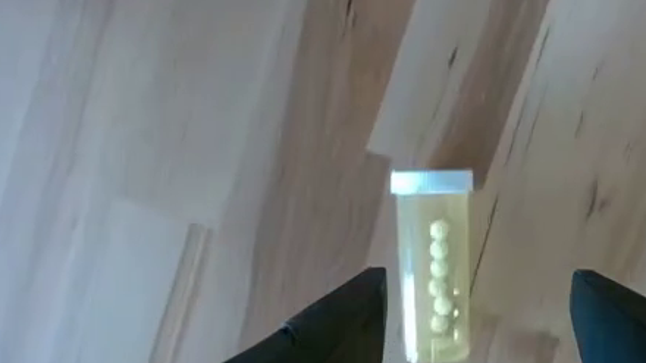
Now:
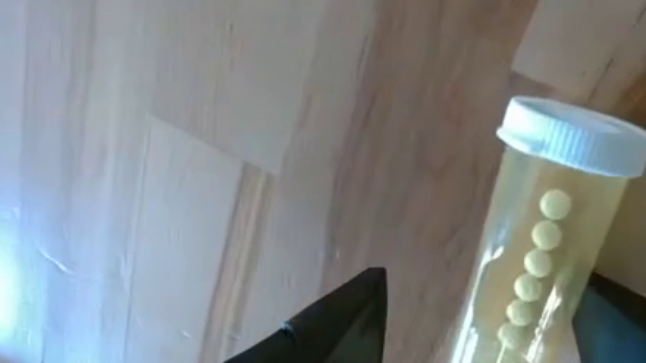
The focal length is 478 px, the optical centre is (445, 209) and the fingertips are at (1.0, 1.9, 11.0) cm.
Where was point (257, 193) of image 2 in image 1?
[200, 244]
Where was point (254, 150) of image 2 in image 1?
[199, 214]
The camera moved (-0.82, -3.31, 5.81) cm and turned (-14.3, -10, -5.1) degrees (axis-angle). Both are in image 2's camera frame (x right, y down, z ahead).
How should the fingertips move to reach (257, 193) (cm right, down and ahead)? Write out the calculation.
Match in image 1: (200, 244)
Lens distortion: small
Without the rotation = (200, 244) rotated by (14.3, 10, 5.1) degrees = (298, 108)
Disparity in y = 108 - 193 = -85 px
Pixels from centre = 108 - 209 = -101 px
Depth = (focal length * move down - pixels from centre * move ahead) / disparity = (478 * (-3.31) - (-101) * 5.81) / (-85) = (-1582.18 - (-586.81)) / (-85) = -995.37 / (-85) = 11.7 cm
Right of the camera = (x - centre x) * depth / focal length = (257 - 445) * 11.7 / 478 = -4.6 cm
Down from the camera = (y - centre y) * depth / focal length = (193 - 209) * 11.7 / 478 = -0.4 cm
From the fingertips = (right, down, depth) - fingertips = (-4.6, -0.4, 11.7) - (1.0, 1.9, 11.0) = (-5.6, -2.3, 0.7) cm
Between the fingers? no
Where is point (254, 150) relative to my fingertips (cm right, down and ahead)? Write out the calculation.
Match in image 1: (199, 214)
Lens distortion: small
Without the rotation = (199, 214) rotated by (14.3, 10, 5.1) degrees = (296, 78)
Disparity in y = 78 - 150 = -72 px
Pixels from centre = 78 - 209 = -131 px
Depth = (focal length * move down - pixels from centre * move ahead) / disparity = (478 * (-3.31) - (-131) * 5.81) / (-72) = (-1582.18 - (-761.11)) / (-72) = -821.07 / (-72) = 11.4 cm
Right of the camera = (x - centre x) * depth / focal length = (254 - 445) * 11.4 / 478 = -4.6 cm
Down from the camera = (y - centre y) * depth / focal length = (150 - 209) * 11.4 / 478 = -1.4 cm
From the fingertips = (right, down, depth) - fingertips = (-4.6, -1.4, 11.4) - (1.0, 1.9, 11.0) = (-5.6, -3.3, 0.4) cm
Between the fingers? no
